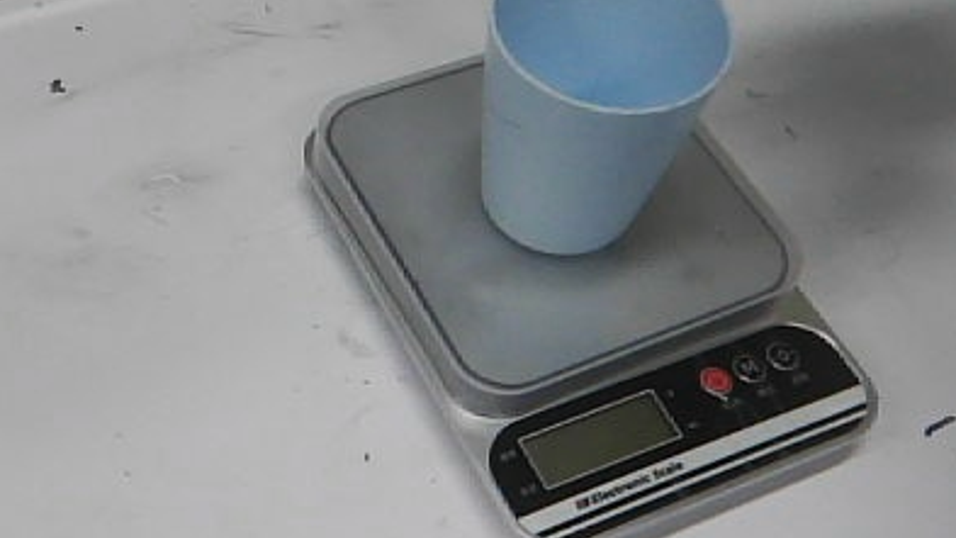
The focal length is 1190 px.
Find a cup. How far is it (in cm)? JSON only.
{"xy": [611, 42], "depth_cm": 40.0}
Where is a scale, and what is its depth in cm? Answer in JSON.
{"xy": [633, 388], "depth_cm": 41.6}
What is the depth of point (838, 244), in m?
0.49
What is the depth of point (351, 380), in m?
0.44
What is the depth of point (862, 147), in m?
0.52
